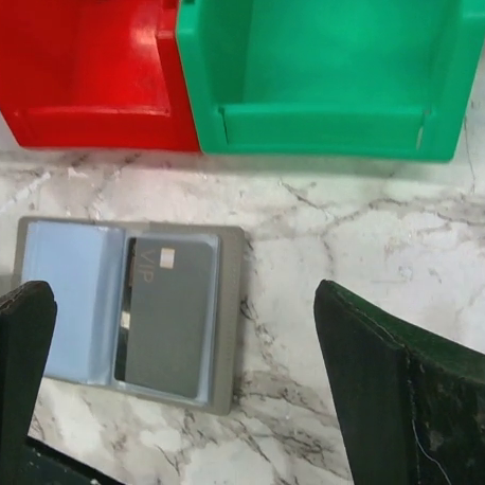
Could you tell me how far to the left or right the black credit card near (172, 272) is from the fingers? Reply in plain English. Approximately 0.010 m left.
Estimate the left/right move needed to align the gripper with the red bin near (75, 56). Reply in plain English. Estimate: 0.077 m left.
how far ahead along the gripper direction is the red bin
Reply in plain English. 0.207 m forward.
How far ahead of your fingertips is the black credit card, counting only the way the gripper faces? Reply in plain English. Approximately 0.071 m.
